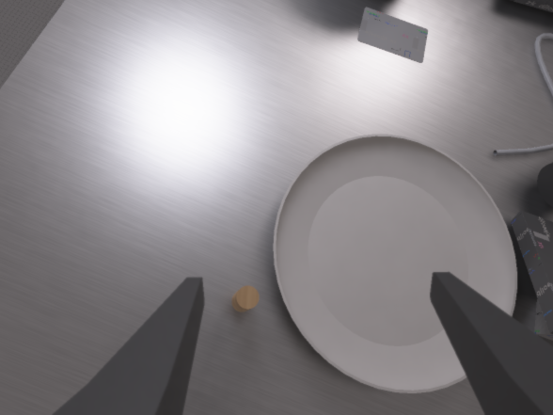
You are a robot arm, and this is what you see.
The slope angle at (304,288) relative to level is 20 degrees.
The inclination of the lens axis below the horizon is 70 degrees.
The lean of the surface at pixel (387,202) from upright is 90 degrees.
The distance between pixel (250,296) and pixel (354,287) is 4.5 in.
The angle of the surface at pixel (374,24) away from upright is 90 degrees.
